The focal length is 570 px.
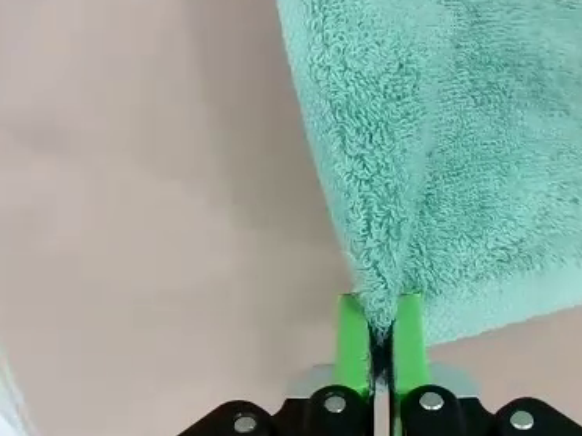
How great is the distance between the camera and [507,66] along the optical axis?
0.149 meters

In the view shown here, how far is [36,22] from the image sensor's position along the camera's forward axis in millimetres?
174

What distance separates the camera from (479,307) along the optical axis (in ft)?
0.572

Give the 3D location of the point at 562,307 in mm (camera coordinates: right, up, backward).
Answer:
(92, -32, -177)

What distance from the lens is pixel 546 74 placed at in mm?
148

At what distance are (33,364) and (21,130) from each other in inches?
4.20

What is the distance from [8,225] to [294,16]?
14.1cm

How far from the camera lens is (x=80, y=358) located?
22.7 centimetres

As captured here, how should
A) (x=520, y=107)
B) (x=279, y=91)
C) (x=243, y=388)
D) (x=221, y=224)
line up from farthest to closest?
(x=243, y=388) > (x=221, y=224) > (x=279, y=91) > (x=520, y=107)

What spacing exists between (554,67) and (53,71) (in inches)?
6.36

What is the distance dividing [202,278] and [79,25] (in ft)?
0.324

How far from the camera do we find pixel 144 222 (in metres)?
0.198

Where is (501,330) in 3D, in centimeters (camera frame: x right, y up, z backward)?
(7.8, -4.3, -20.0)

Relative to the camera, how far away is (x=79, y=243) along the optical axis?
205mm

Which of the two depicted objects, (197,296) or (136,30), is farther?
(197,296)

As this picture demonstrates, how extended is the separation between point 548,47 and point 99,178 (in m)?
0.153

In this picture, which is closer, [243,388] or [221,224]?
[221,224]

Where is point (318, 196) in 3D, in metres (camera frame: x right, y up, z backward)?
(0.009, 0.007, -0.186)

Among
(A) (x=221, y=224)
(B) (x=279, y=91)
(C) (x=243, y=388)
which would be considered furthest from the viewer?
(C) (x=243, y=388)

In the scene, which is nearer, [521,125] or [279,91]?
[521,125]

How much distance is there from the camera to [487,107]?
153mm

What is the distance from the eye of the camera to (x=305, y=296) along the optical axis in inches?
7.96

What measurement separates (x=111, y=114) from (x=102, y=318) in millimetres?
83
